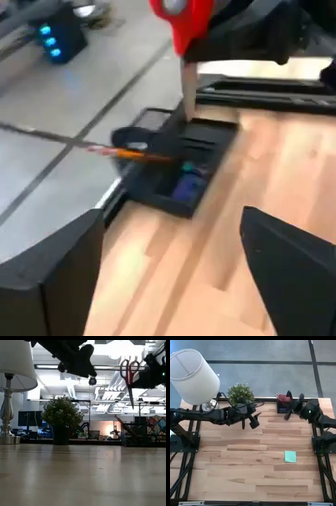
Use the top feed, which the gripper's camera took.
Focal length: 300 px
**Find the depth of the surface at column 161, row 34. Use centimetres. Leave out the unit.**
310.4

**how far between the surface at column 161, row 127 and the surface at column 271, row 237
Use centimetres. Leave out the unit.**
36.2

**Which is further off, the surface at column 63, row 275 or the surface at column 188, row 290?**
surface at column 188, row 290

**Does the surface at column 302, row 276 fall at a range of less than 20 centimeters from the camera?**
Yep.

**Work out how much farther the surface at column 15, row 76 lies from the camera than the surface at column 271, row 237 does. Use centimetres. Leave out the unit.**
311.2

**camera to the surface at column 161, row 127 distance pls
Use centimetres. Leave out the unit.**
43.8

